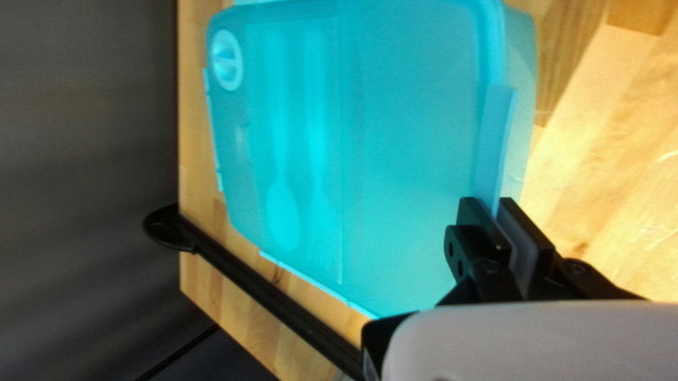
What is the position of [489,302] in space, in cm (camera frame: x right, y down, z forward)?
(4.1, 2.8, 10.0)

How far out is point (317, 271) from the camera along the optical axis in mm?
253

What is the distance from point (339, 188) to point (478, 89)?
9.4 centimetres

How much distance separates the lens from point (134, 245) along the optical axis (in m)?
0.76

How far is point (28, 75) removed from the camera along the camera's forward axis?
0.54 m

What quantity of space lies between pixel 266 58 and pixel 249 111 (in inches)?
1.67

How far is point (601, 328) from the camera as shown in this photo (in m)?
0.07

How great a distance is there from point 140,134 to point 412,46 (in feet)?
2.17

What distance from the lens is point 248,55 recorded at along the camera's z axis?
0.773 feet

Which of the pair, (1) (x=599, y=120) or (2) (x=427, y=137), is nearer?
(2) (x=427, y=137)

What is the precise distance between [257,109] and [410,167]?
4.77 inches

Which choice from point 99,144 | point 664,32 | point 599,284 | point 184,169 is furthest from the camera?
point 99,144

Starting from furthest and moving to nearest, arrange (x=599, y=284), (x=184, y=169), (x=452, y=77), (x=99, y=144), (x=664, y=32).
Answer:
(x=99, y=144) > (x=184, y=169) > (x=664, y=32) > (x=452, y=77) > (x=599, y=284)

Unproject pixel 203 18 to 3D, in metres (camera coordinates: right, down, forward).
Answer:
(-0.136, -0.182, 0.376)

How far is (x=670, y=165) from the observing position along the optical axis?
0.667 feet

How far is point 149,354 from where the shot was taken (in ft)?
2.99

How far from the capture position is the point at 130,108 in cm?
65.7

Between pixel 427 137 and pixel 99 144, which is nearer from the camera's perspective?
pixel 427 137

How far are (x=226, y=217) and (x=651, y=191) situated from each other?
405 mm

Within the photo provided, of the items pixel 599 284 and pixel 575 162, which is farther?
pixel 575 162

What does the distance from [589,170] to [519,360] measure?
20.3cm

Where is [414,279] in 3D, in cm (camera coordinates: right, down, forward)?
(4.0, 4.3, 19.2)

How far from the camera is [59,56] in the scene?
55.7 centimetres
